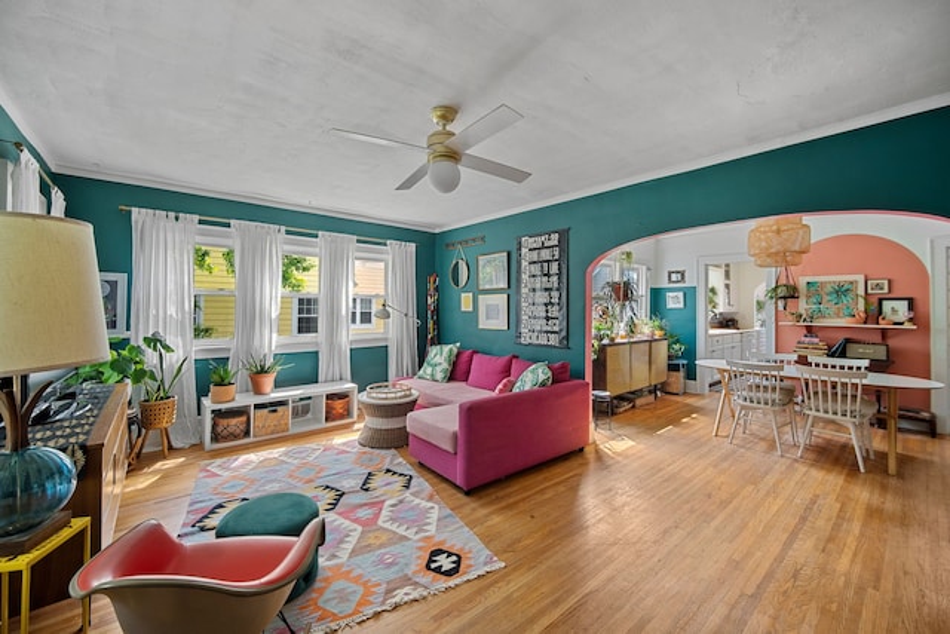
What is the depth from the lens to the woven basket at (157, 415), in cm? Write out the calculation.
Edges: (139, 412), (176, 412)
True size parallel to the image plane: about 33.6 cm
Size in the image = 176 - 139 = 37 px
Focal length: about 390 px
Depth = focal length * true size / size in the image = 390 * 33.6 / 37 = 354.2 cm
